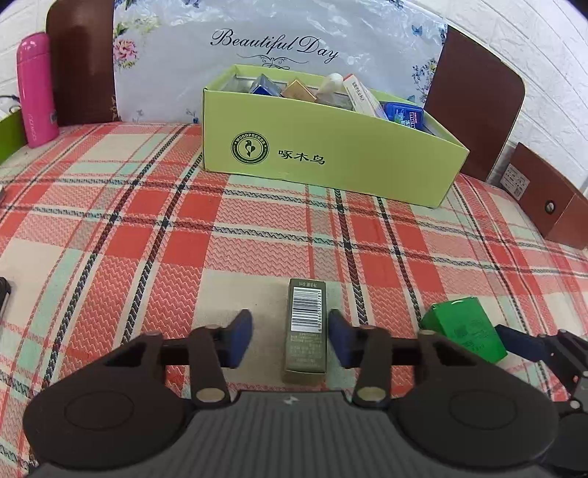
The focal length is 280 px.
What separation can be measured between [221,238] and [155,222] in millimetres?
61

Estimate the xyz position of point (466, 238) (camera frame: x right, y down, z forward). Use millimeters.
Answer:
(213, -12, 280)

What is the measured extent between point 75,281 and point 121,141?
22.4 cm

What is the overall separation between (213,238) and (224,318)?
0.07 metres

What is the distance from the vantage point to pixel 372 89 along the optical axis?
33.5 centimetres

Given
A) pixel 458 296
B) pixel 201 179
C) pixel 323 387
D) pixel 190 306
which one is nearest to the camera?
pixel 323 387

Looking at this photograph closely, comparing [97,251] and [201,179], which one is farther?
[201,179]

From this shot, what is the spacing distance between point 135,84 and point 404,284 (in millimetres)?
437

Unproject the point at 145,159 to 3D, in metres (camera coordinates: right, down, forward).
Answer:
(-0.161, -0.099, 0.263)

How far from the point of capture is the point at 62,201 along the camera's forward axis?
199 mm

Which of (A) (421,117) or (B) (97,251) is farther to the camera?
(A) (421,117)

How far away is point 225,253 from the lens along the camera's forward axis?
200 mm

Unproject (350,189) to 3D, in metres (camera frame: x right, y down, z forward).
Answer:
(0.065, -0.064, 0.281)

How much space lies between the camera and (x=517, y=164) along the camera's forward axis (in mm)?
393

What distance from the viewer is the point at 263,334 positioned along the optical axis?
16.2cm

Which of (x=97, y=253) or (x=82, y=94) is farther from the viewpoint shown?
(x=82, y=94)

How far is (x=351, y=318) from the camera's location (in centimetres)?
17.8

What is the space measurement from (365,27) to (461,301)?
353mm

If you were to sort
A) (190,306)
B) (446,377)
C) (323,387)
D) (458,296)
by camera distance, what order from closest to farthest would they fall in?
(446,377) → (323,387) → (190,306) → (458,296)

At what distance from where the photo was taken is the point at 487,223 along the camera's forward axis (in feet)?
1.02

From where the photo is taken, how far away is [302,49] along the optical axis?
29.6 cm

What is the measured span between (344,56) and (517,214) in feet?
1.29

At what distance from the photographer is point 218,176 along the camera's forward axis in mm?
261
